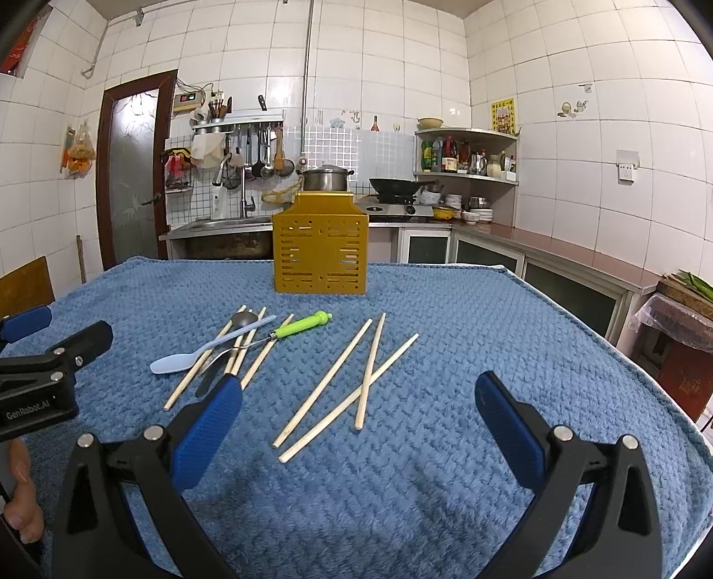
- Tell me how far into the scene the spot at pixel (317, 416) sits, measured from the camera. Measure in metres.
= 0.209
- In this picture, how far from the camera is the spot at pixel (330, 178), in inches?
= 55.2
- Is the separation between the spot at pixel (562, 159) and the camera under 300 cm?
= yes
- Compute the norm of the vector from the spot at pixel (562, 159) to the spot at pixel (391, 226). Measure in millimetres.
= 1135
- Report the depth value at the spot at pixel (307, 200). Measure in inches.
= 19.0
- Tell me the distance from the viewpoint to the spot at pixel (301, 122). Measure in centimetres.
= 158.9
